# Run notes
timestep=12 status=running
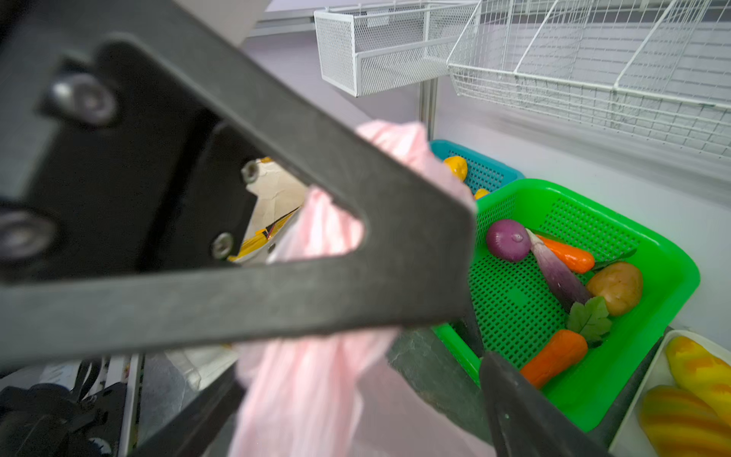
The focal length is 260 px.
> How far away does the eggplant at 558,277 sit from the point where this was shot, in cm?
40.7
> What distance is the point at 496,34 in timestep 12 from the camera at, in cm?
47.9
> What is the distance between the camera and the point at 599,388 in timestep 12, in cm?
24.9
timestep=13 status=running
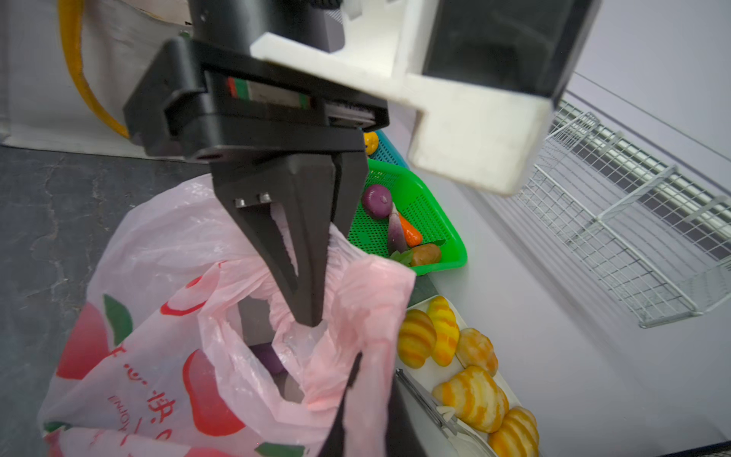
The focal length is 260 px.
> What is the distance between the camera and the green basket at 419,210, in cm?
63.2
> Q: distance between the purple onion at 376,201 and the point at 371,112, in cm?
43.1
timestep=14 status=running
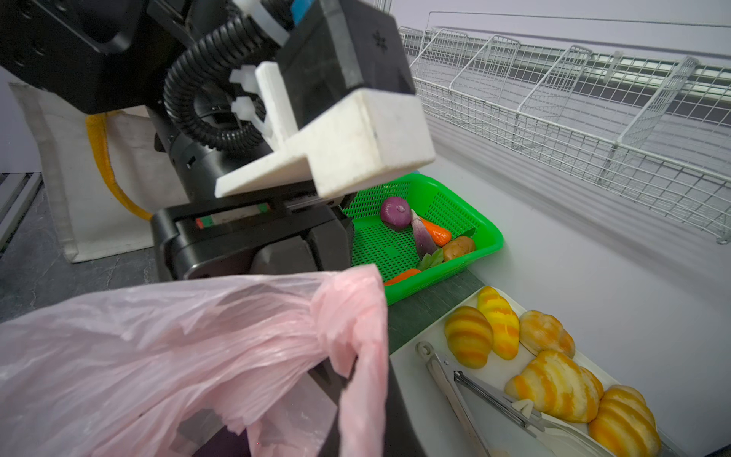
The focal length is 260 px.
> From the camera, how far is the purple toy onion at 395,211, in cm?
56.5
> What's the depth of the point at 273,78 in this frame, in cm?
7.5
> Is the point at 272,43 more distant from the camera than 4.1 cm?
Yes
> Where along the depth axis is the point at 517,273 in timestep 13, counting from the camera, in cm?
49.4
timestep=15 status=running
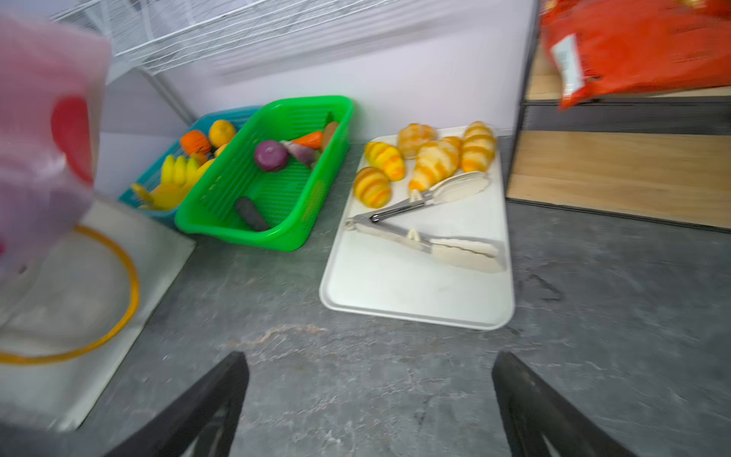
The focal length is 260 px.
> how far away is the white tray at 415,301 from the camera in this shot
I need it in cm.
35.5
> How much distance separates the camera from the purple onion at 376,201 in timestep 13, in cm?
56.4
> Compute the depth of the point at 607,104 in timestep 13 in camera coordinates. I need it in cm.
40.1
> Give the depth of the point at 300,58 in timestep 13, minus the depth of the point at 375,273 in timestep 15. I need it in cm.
-32.4
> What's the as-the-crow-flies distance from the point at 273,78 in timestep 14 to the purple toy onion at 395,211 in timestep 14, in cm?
49.7
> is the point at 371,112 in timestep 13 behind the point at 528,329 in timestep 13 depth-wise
No
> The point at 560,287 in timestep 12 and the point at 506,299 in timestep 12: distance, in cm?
8.0
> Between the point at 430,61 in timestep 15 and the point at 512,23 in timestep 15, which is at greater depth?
point at 430,61 in timestep 15
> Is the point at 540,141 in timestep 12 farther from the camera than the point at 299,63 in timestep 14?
Yes
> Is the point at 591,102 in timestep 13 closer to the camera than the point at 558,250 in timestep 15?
No
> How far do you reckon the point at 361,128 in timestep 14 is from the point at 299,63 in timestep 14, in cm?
2.7
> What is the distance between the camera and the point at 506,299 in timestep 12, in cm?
42.2
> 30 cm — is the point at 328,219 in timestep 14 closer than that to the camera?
Yes
